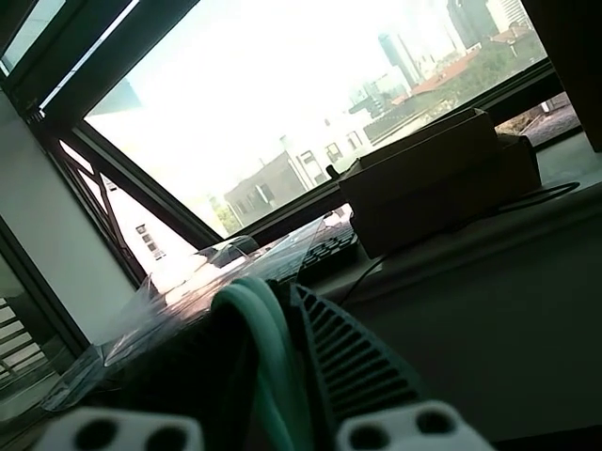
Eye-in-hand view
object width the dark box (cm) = 8.7
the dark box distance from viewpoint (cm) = 39.7
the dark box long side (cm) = 16.7
